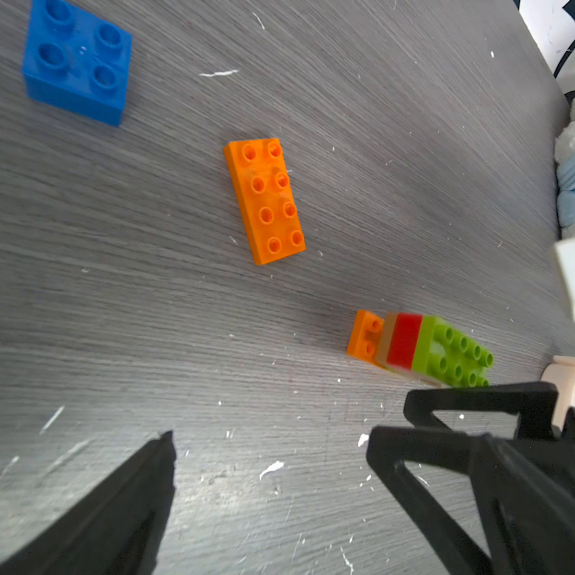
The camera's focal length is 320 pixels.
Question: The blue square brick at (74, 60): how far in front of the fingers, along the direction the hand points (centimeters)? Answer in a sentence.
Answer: The forward distance from the fingertips along the approach axis to the blue square brick at (74, 60) is 8.2 cm.

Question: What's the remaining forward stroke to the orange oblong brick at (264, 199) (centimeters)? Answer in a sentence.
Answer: Along the gripper's pointing direction, the orange oblong brick at (264, 199) lies ahead of the fingertips by 11.8 cm.

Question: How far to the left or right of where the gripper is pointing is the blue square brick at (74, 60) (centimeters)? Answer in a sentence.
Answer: The side offset from the fingertips to the blue square brick at (74, 60) works out to 9.3 cm left.

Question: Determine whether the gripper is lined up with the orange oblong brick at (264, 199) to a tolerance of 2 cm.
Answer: no

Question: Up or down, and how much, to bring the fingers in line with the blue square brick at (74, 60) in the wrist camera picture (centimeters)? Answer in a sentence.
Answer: In the eye-in-hand camera, the up/down gap between the gripper's aim and the blue square brick at (74, 60) is 10.2 cm up.

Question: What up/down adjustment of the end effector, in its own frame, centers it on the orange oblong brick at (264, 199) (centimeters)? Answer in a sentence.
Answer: In the gripper's own frame, the vertical correction needed to align with the orange oblong brick at (264, 199) is 4.3 cm up.

